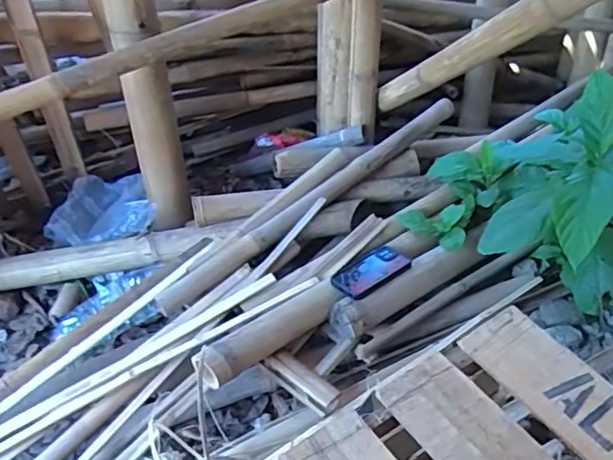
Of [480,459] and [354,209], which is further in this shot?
[354,209]

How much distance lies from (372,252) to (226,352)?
1.245ft

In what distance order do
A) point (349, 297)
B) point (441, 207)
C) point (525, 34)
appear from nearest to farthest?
point (525, 34) → point (349, 297) → point (441, 207)

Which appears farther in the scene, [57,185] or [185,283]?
[57,185]

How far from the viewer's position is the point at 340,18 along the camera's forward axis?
1401mm

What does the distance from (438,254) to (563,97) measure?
28.79 inches

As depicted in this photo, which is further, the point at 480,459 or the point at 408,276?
the point at 408,276

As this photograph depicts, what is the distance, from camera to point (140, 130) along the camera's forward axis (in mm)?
1349

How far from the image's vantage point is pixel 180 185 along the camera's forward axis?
1.581 metres

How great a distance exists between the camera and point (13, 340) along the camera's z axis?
127.4 cm

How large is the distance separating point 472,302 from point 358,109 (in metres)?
0.571

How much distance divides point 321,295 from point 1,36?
0.936m

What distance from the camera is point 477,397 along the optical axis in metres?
0.593

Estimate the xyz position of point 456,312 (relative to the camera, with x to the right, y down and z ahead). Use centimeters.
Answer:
(31.7, 17.4, 117.1)

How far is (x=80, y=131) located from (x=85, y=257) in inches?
17.89

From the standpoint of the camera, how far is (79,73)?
1.091 m

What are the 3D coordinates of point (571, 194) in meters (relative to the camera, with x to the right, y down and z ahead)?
(0.500, -0.066, 1.037)

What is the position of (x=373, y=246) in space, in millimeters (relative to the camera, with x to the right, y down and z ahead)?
(146, 38, 1223)

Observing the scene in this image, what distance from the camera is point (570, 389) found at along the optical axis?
1.932 ft

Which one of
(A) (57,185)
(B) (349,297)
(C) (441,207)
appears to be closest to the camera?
(B) (349,297)

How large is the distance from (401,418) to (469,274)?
678mm

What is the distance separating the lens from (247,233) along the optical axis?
1.238 meters

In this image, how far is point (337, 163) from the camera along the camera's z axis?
1367 millimetres
